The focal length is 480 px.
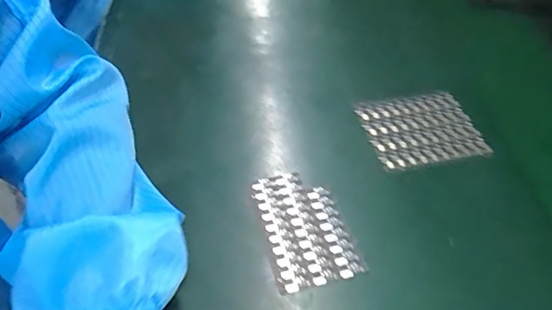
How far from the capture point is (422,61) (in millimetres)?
791

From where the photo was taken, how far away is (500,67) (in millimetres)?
684

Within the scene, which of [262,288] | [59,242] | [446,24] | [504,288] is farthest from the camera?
[262,288]

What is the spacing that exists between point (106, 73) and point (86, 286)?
16.2 centimetres

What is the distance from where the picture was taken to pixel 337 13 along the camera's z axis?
0.903 m

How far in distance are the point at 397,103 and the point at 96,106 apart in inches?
10.34

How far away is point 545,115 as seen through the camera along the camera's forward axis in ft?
2.247

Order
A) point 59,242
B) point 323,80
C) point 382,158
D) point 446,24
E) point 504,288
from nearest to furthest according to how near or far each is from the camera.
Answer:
point 59,242 < point 382,158 < point 504,288 < point 446,24 < point 323,80

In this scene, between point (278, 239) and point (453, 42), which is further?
point (453, 42)

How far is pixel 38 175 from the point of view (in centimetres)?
30.2

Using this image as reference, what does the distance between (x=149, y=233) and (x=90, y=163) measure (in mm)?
78

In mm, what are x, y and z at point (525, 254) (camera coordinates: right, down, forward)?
(242, 97, 463)

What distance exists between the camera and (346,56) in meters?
0.917

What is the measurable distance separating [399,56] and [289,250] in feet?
1.895

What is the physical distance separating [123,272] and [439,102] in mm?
320

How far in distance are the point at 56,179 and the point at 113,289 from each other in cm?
8.6

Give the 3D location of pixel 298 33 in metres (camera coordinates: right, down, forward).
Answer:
(0.048, -0.255, 0.999)

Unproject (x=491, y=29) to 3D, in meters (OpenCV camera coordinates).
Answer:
(0.291, -0.170, 0.644)

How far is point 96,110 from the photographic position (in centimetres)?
33.9

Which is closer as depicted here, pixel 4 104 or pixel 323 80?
pixel 4 104

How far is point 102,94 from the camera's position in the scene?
0.346m

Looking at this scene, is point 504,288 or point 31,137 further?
point 504,288

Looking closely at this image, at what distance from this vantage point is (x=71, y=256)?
0.263 m
